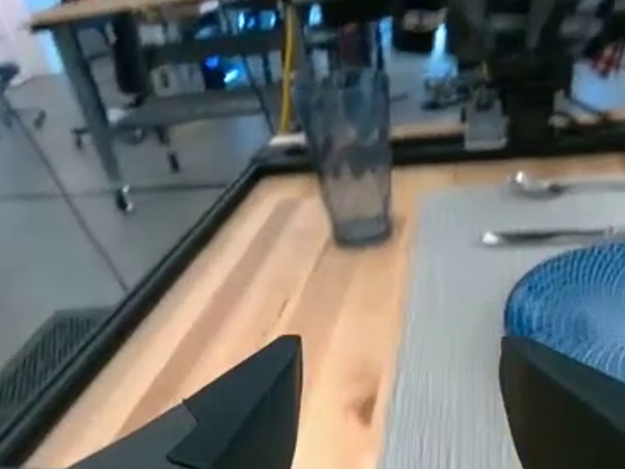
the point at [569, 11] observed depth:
47 cm
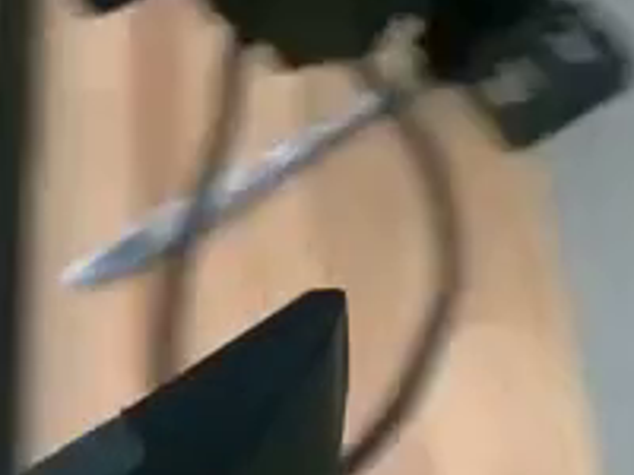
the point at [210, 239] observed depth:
48 cm
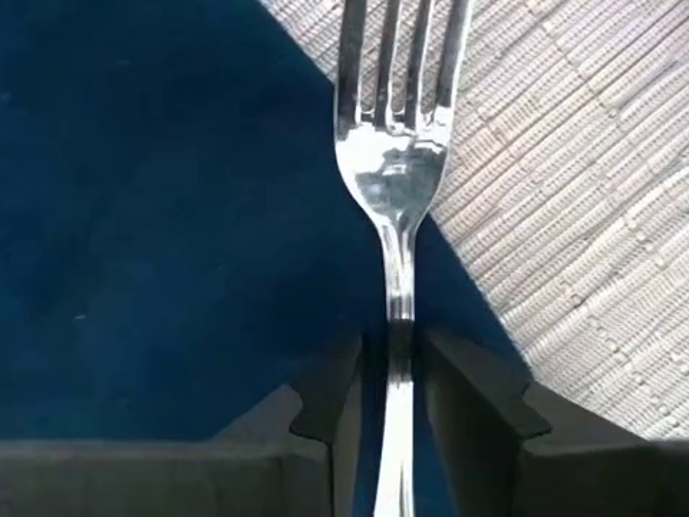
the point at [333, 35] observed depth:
11 cm
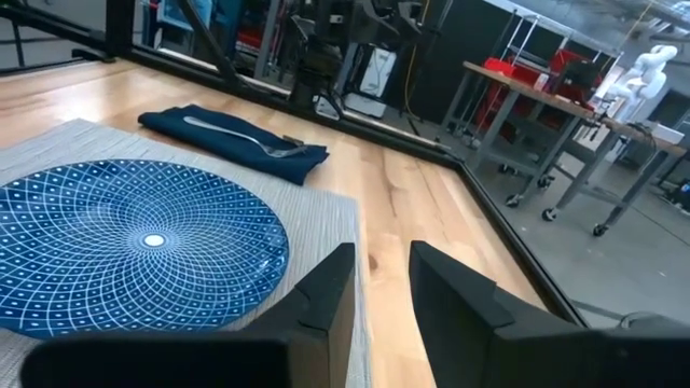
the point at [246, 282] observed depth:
27 cm
